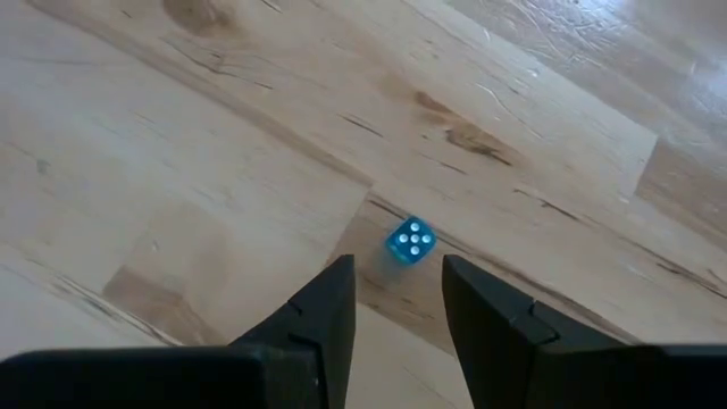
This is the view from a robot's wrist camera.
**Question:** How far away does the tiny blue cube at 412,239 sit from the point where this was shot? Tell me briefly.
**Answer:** The tiny blue cube at 412,239 appears at a camera distance of 13.4 centimeters.

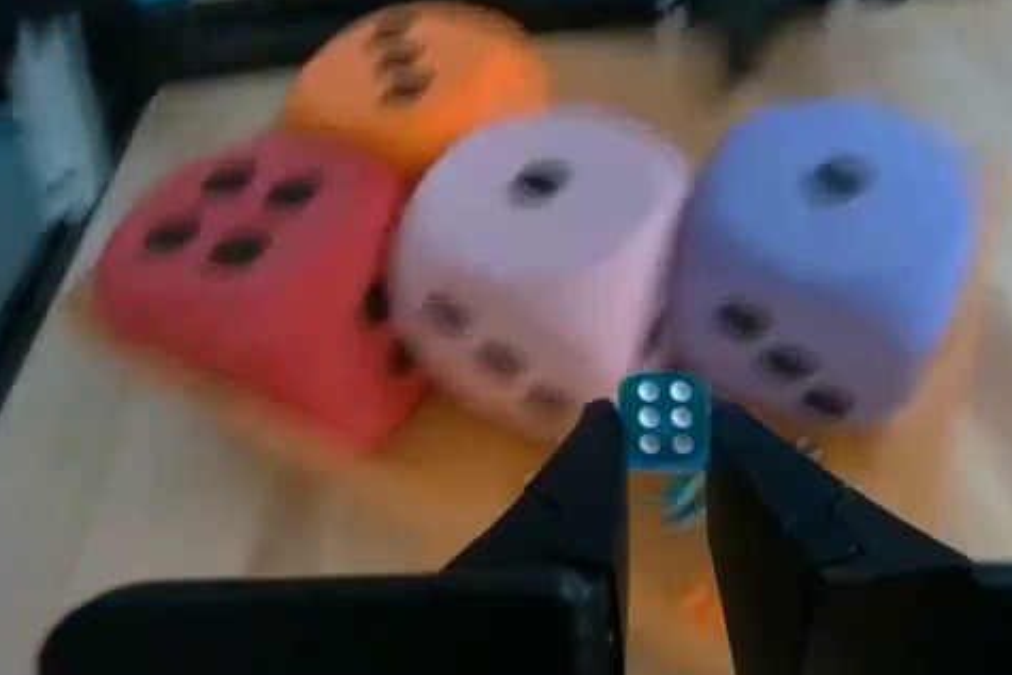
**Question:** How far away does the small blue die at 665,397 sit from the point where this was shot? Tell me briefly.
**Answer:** The small blue die at 665,397 appears at a camera distance of 9.8 centimeters.

